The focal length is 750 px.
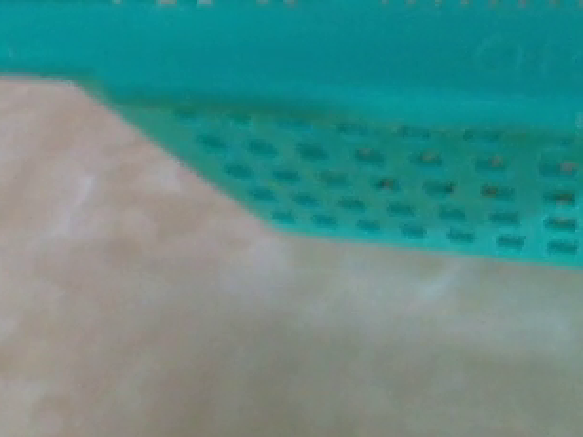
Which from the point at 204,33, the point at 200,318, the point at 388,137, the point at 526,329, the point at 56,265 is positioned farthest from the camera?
the point at 56,265

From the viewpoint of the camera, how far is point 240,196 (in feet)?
0.586

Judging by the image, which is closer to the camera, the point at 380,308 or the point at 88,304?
the point at 380,308

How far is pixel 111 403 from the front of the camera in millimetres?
189

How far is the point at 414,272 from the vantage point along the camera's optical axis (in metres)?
0.186

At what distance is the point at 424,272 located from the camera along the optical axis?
0.185 metres

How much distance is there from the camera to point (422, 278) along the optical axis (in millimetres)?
184

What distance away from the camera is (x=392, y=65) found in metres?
0.083

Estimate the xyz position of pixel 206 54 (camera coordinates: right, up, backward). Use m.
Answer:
(-0.011, 0.021, -0.093)

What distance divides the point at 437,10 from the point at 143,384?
135 millimetres

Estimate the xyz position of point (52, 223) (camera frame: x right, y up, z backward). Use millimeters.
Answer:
(-73, -1, -229)

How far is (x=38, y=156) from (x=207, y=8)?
172 millimetres

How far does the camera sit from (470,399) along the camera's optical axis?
0.541 feet

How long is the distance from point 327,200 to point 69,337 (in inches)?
3.44

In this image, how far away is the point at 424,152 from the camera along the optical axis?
4.84 inches

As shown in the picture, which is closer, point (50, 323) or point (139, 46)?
point (139, 46)

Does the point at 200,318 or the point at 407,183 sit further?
the point at 200,318

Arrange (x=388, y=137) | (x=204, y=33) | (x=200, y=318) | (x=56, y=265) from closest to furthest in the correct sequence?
(x=204, y=33) < (x=388, y=137) < (x=200, y=318) < (x=56, y=265)

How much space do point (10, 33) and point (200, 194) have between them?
11.5 centimetres

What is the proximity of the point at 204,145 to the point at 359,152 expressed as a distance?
0.108ft

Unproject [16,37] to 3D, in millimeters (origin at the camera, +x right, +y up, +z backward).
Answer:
(-40, 26, -105)

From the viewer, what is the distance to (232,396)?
18.1 centimetres

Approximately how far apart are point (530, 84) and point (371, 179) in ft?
0.210
